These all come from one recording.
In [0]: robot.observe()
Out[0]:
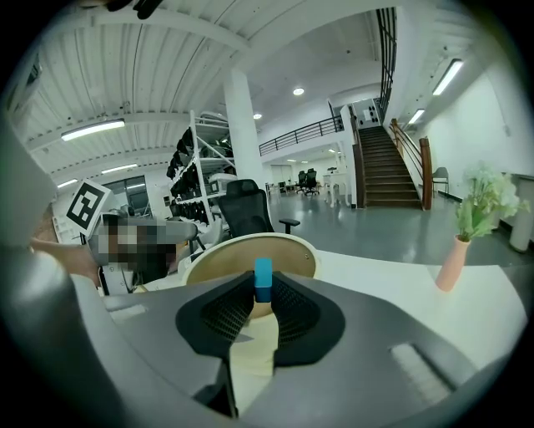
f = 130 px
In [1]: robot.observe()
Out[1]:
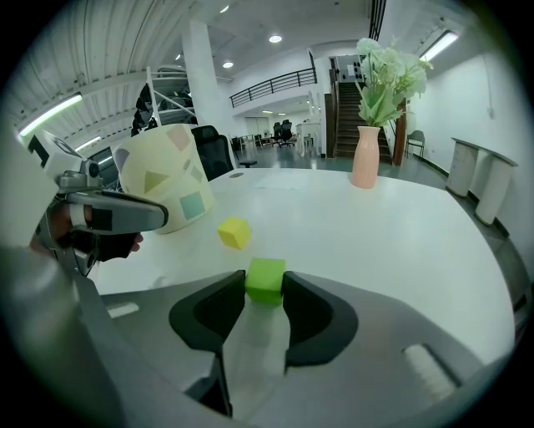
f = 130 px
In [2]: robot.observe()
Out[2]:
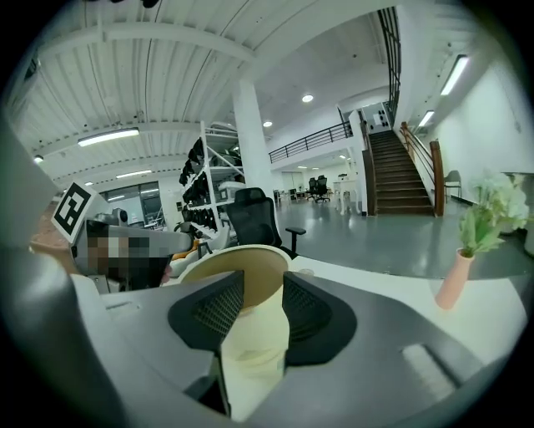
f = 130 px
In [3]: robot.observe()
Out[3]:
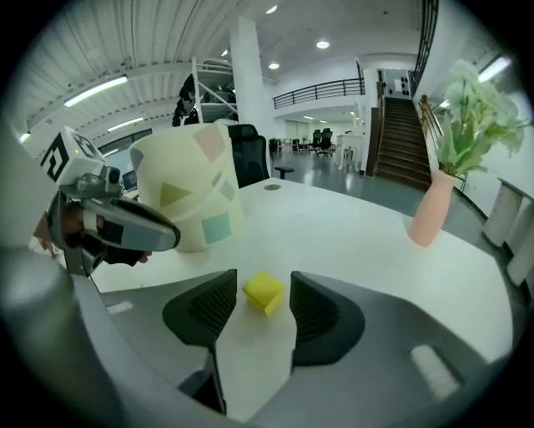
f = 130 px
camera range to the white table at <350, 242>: 0.18 m
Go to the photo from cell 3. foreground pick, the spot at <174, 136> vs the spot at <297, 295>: the spot at <297, 295>
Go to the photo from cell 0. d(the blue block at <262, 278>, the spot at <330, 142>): 6.26 m
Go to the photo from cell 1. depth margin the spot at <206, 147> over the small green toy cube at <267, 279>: 1.07 m
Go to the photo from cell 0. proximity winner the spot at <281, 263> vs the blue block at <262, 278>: the blue block at <262, 278>
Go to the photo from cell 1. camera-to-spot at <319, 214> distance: 0.19 m
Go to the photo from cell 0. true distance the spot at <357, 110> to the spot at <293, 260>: 7.71 m
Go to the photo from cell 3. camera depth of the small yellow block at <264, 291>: 0.10 m
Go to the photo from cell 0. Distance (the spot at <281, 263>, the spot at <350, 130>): 3.16 m
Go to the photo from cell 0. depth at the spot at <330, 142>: 4.78 m
